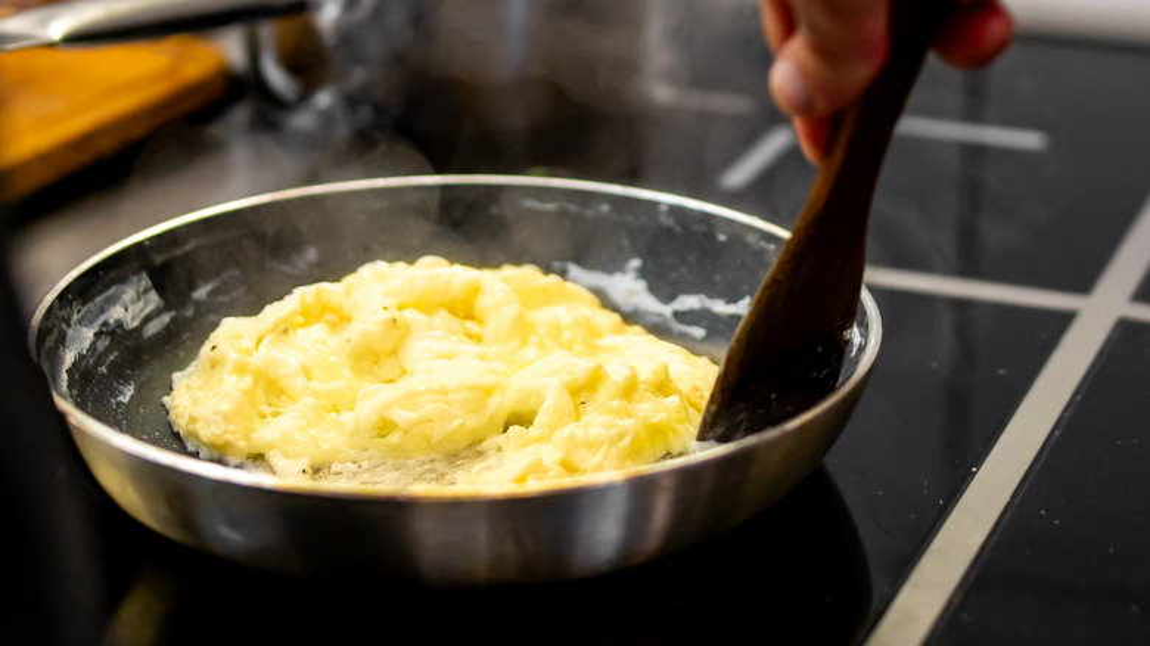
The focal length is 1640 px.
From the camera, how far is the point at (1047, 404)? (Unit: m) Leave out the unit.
0.554
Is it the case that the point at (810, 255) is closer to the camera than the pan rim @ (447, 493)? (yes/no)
No.
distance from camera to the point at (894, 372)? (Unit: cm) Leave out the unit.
57.6
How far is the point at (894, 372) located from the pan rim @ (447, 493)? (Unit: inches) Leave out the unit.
8.8
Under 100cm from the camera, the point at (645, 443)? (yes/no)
Yes.
